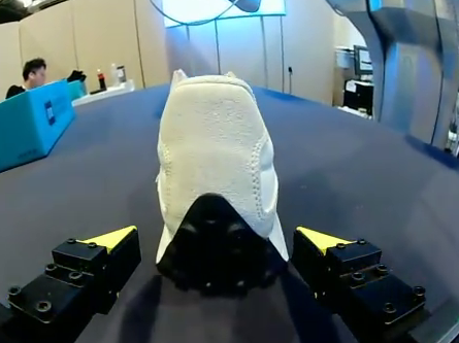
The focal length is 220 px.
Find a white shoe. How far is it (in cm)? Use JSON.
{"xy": [214, 142], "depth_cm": 8.8}
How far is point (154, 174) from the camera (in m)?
0.26
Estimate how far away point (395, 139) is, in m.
0.29
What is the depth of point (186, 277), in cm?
11.9
